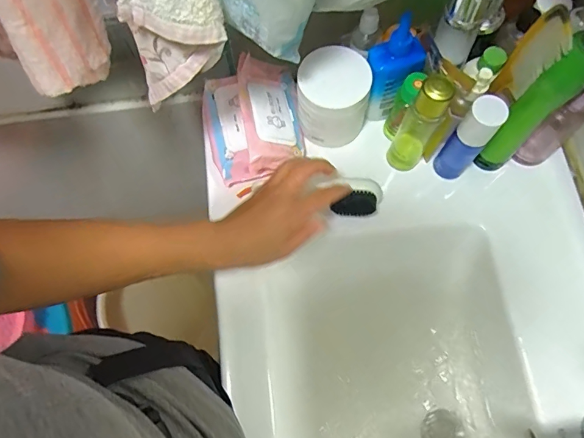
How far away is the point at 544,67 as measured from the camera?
0.421 m

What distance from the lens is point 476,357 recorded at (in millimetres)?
611

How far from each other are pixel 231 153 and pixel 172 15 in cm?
24.5

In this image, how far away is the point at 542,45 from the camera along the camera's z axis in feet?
1.374

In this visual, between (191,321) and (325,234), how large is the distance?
0.679m

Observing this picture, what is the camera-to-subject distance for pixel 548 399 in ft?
1.682

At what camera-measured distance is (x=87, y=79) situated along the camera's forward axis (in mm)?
426

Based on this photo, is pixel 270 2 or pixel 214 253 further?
pixel 214 253

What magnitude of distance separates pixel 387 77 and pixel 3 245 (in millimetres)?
433

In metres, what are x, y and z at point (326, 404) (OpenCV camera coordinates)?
(0.047, 0.253, 0.601)

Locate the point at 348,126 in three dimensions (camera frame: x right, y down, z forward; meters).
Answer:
(0.073, -0.119, 0.564)

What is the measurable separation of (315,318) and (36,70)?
1.436 feet

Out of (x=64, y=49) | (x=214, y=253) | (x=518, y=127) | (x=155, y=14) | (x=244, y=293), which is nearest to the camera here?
(x=155, y=14)

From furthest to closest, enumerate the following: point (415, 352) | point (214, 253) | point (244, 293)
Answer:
point (415, 352)
point (244, 293)
point (214, 253)

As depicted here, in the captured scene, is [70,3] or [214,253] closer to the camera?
[70,3]

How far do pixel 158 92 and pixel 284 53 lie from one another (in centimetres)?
13.1

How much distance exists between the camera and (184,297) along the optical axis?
1126 millimetres

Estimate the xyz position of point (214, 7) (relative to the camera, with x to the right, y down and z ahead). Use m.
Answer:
(-0.062, -0.171, 0.353)

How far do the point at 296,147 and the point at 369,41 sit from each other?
160 mm

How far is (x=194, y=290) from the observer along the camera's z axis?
1117 millimetres

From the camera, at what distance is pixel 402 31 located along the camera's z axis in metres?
0.488

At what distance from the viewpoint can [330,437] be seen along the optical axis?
1.923ft

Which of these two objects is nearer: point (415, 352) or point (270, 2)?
point (270, 2)
